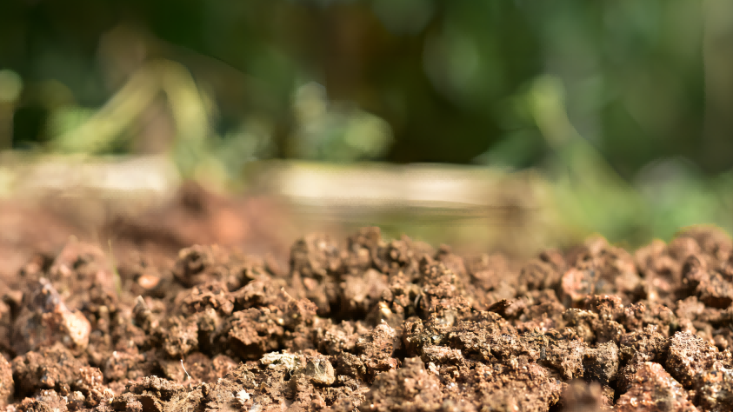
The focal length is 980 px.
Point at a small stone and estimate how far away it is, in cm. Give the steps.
Location: (50, 323)
Edge pixels: (17, 319), (91, 328)
Size in pixels = sqrt((91 - 17)^2 + (328 - 319)^2) = 75 px
True size ≈ 2.2 cm
Depth = focal length * true size / size in pixels = 980 * 2.2 / 75 = 28.7 cm
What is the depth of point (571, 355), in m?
0.256
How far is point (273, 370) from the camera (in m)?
0.261
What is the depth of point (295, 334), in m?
0.274
